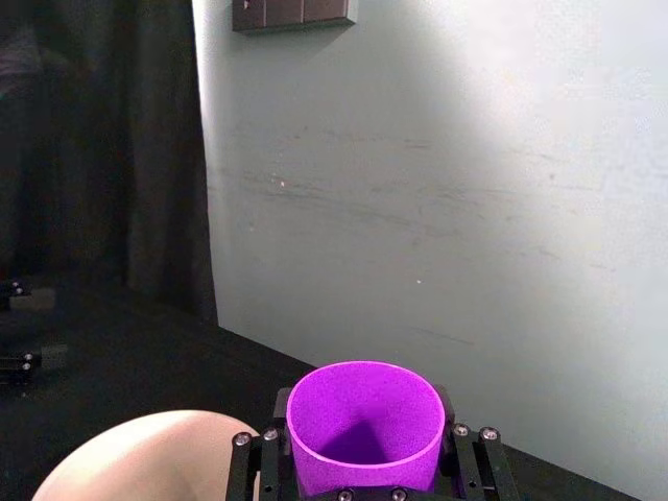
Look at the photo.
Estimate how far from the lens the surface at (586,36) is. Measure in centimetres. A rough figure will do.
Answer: 56 cm.
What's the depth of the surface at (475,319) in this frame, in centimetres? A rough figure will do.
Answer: 72 cm.
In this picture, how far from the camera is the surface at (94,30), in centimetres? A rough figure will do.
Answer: 80 cm.
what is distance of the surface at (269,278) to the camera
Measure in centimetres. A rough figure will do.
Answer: 96 cm.
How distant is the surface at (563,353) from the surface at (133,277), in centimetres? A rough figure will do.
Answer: 88 cm.
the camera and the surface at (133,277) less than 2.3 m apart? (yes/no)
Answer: Yes.
